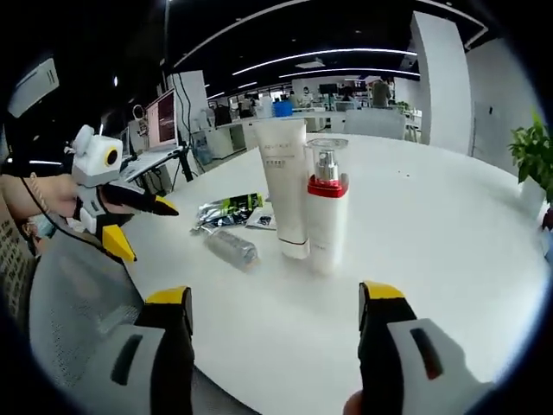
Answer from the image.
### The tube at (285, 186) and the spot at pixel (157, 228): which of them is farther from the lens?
The spot at pixel (157, 228)

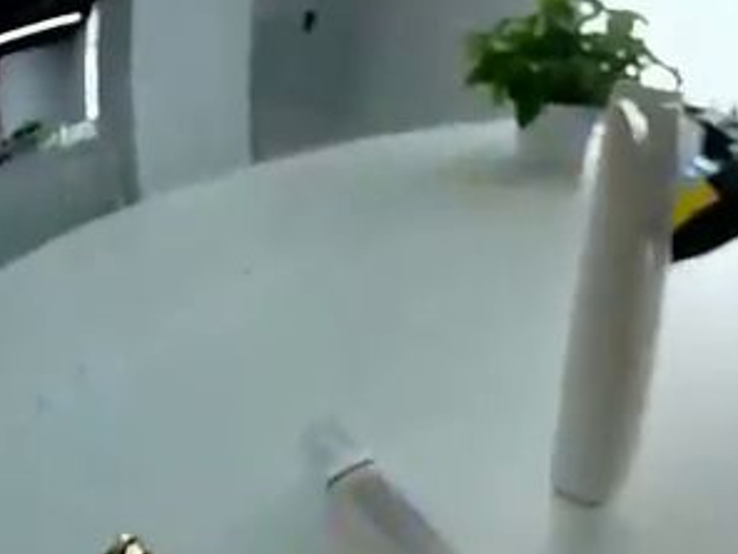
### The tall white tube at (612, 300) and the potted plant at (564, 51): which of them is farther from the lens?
The potted plant

